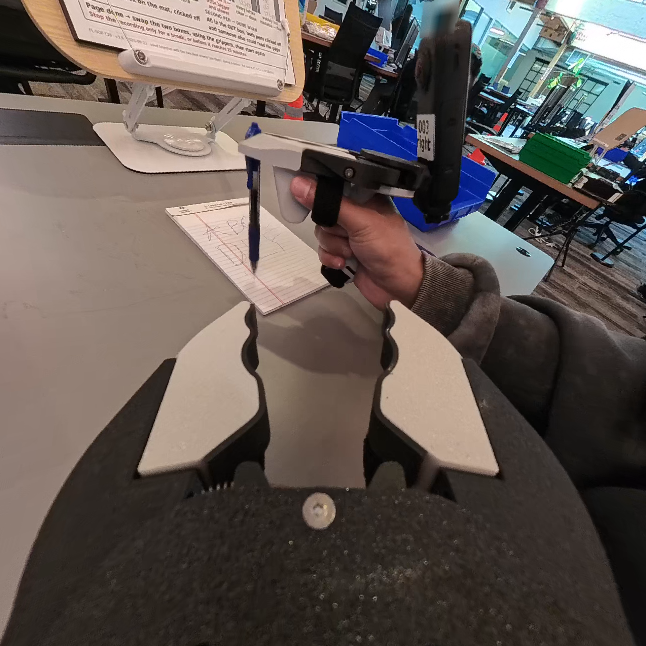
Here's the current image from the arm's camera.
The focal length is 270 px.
Find the distance between point (607, 637) and the camera. Tell me briefly.
Answer: Around 39 mm.
Let me know the depth of point (166, 214). Tell me briefly.
Answer: Maybe 344 mm.
Determine the distance from point (166, 214) to point (9, 81). Answer in a sentence.
Answer: The distance is about 1653 mm.
Find the depth of point (9, 81). Answer in a sentence.
Answer: It's roughly 1153 mm from the lens.
Point (386, 325) is how far from point (496, 286)? Answer in a sentence.
Answer: It comes to 170 mm.
Tell me the distance from the camera to point (43, 405). Tell me briefly.
Answer: Roughly 179 mm from the viewpoint.
How far is point (496, 286) from me, looking through this camera? Tell me briefly.
Answer: Looks like 232 mm.
Which is closer to where the photo was taken from, point (367, 102) or point (386, 325)? Tell me briefly.
Answer: Closer: point (386, 325)
